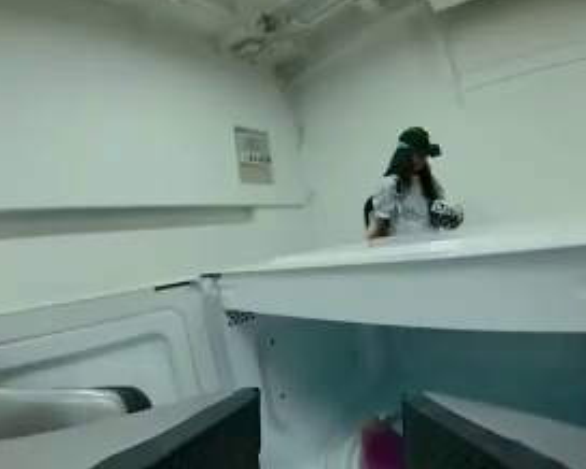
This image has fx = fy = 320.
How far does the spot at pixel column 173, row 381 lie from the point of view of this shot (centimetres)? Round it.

It's about 27 cm away.

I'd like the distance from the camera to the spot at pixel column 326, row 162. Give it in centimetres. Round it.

Its depth is about 324 cm.

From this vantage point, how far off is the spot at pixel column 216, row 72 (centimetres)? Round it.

Maybe 275 cm.

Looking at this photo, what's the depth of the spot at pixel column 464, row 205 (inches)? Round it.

It's roughly 96 in from the lens.

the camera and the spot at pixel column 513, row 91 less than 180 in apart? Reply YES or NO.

YES.

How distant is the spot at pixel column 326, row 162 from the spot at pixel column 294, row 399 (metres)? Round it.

About 3.06 m apart.

